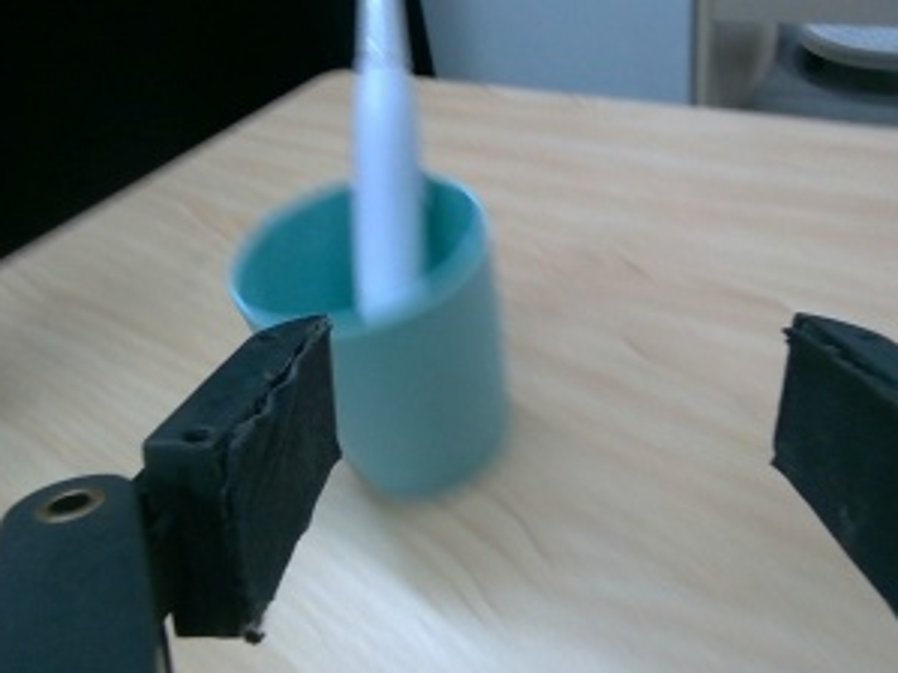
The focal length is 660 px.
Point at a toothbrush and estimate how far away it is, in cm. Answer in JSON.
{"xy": [388, 181], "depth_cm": 21.5}
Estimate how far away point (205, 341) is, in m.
0.354
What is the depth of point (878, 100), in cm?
162.1
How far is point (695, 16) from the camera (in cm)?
133.8
